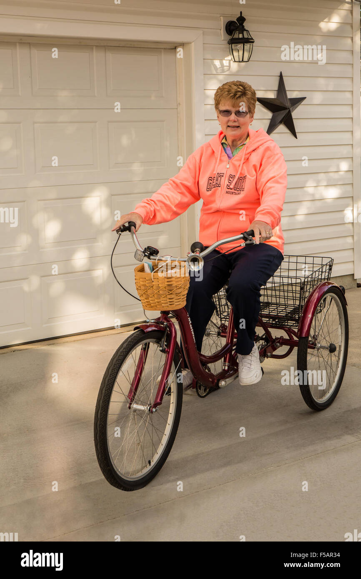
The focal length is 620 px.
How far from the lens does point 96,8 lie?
4934mm

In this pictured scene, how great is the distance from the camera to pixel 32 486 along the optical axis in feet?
9.62

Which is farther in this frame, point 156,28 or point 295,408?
point 156,28

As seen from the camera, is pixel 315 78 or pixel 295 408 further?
pixel 315 78

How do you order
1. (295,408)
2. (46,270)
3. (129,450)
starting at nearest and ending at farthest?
(129,450), (295,408), (46,270)

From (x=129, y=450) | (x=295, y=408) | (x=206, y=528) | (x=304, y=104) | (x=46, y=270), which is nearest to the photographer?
(x=206, y=528)

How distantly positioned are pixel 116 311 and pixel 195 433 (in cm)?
227

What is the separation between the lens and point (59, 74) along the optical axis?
4.95 meters

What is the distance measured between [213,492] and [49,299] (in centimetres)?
278

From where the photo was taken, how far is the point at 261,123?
6012mm

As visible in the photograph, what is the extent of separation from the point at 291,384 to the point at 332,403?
0.44 metres

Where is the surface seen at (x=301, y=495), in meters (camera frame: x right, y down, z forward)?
(0.54, 0.92, 2.77)

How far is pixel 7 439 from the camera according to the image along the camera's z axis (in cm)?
342

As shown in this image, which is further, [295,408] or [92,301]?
[92,301]

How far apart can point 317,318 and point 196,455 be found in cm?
111

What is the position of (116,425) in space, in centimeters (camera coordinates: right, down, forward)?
(-35, 75, 343)

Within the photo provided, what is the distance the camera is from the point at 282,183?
3.21 meters

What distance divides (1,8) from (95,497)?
3.57m

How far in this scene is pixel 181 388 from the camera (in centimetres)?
301

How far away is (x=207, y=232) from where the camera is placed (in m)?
3.51

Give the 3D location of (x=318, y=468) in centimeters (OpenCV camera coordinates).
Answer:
(66, 87, 301)

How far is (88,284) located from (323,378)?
231 cm

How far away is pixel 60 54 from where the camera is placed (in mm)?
4941
